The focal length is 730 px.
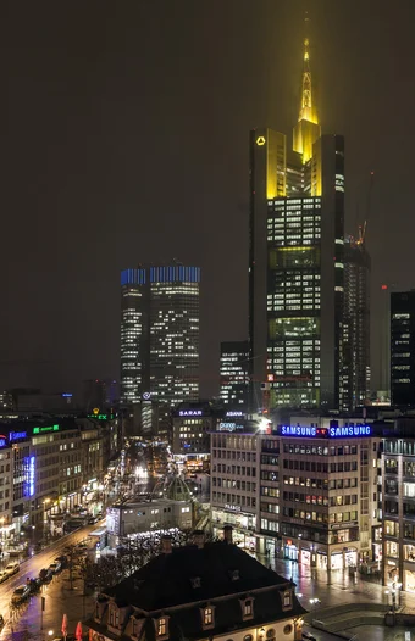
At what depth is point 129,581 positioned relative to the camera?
63615 millimetres

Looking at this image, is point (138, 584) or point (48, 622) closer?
point (138, 584)

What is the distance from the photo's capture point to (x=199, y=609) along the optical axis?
6083 cm

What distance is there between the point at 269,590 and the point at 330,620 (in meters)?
14.4

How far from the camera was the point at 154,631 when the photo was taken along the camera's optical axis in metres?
57.8

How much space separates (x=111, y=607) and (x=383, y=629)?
31328mm

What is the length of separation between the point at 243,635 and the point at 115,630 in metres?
11.1

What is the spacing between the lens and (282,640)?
214ft

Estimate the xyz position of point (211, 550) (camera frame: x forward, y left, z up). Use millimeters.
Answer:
(67826, -397, -21524)

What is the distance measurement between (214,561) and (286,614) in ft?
26.1

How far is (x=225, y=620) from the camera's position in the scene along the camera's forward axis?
203 ft

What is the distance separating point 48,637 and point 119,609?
528 inches

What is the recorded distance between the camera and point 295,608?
220 feet

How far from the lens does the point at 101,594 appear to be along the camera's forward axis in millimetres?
63633

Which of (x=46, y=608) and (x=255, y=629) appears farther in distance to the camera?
(x=46, y=608)

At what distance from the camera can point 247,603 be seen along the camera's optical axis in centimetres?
6343

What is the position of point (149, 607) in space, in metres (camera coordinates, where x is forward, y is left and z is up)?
(58.68, 4.67, -23.26)

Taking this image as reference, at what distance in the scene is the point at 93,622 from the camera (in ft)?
207

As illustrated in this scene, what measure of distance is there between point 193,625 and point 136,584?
6.10 m

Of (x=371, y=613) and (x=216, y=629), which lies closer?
(x=216, y=629)

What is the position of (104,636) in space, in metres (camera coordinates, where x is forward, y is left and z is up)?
(60.80, 8.62, -26.56)
